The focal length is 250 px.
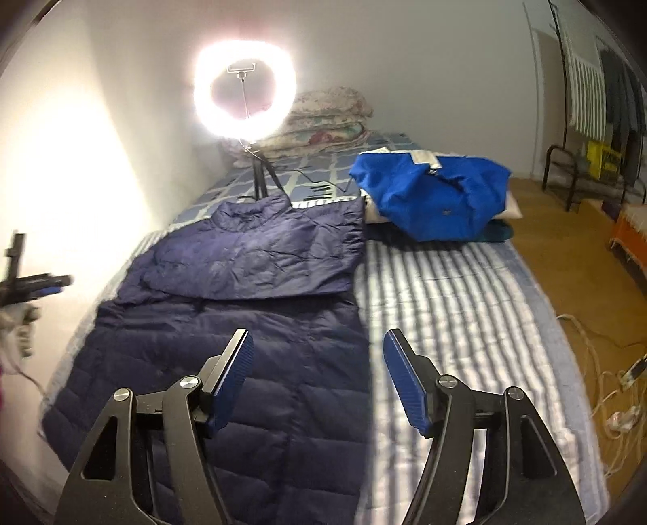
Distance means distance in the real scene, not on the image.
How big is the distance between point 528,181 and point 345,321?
6.406ft

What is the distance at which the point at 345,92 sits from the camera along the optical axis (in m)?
0.970

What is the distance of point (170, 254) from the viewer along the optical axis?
493 millimetres

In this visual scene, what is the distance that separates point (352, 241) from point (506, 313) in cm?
26.1

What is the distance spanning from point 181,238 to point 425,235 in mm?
536

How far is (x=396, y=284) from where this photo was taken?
349 millimetres

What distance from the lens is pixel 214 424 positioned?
6.2cm

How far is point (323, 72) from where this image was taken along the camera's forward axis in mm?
1126

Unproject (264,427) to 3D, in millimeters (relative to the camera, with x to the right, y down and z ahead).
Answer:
(-57, 156, 209)

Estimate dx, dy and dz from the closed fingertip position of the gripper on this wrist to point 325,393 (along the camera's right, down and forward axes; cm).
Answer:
(0.2, 8.7, 10.1)

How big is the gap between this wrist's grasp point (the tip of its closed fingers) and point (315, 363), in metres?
0.141

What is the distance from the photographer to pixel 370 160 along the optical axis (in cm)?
45.6

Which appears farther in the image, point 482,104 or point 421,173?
point 482,104

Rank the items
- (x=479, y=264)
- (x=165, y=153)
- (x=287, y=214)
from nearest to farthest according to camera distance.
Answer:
(x=479, y=264) < (x=287, y=214) < (x=165, y=153)

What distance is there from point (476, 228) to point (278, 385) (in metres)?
0.358

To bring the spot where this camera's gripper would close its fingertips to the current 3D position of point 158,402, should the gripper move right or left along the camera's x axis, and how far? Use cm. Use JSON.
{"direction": "left", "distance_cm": 5.7}

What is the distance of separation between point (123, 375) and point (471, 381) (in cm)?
48.0

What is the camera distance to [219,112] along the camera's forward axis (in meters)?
0.502

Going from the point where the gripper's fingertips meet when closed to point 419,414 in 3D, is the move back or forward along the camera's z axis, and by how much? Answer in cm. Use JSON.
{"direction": "back", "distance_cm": 6.3}

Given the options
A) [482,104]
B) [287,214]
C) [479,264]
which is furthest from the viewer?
[482,104]

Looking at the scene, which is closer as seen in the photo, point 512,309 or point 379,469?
point 379,469

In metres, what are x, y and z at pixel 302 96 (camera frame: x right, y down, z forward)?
(-0.088, -0.796, 0.937)

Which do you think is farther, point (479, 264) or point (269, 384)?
point (479, 264)

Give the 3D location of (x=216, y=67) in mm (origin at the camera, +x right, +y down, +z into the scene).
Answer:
(-255, -494, 416)

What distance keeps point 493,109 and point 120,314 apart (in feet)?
6.671

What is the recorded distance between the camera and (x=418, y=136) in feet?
4.374

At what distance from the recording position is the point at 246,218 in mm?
543
